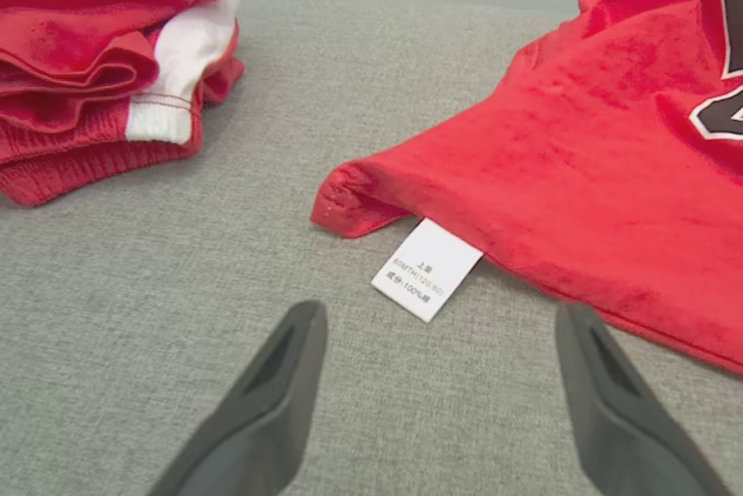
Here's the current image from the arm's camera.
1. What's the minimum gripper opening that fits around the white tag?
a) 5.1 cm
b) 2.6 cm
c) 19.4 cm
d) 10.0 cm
b
